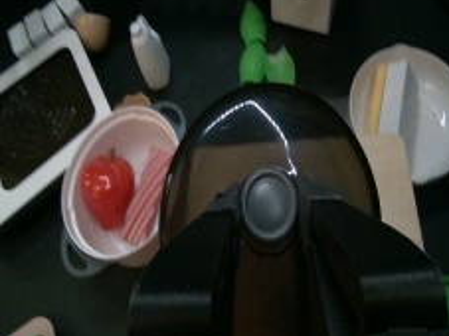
Q1. What would you say the width of the small white bottle is?
A1. 3.2 centimetres

